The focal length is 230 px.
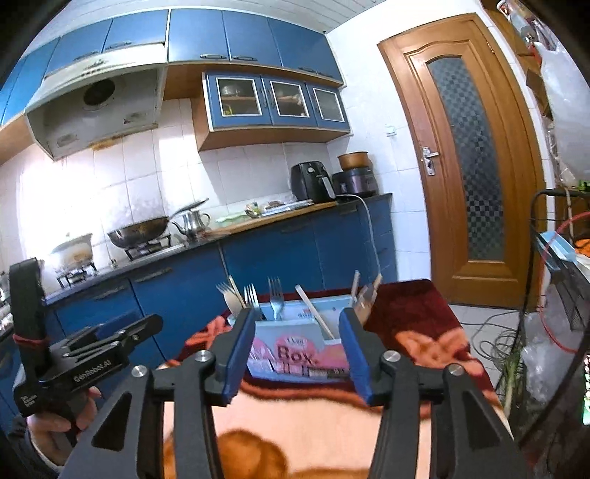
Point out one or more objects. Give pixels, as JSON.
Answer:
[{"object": "wooden stick", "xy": [315, 313]}]

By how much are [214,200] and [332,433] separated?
1.343 m

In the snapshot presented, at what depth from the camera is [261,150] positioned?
57.47 inches

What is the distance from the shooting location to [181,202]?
118.4 centimetres

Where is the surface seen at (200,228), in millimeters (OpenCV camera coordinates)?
(-534, -150, 1180)

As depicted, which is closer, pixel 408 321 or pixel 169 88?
pixel 408 321

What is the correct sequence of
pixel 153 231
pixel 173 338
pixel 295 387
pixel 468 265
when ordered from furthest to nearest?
1. pixel 468 265
2. pixel 153 231
3. pixel 173 338
4. pixel 295 387

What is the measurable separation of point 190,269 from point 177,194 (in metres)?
0.636

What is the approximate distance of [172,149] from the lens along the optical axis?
1.113m

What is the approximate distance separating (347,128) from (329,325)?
166.0 cm

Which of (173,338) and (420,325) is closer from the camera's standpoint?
(420,325)

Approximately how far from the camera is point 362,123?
145.8 cm

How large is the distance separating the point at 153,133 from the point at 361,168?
1374 millimetres

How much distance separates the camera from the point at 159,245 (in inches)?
36.01

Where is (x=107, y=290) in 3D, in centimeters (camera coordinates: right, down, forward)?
(-66.6, 12.4, 58.9)

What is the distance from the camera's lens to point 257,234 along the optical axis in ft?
3.090

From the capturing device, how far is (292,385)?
30.5 centimetres

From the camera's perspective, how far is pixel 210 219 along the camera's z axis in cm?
124.2
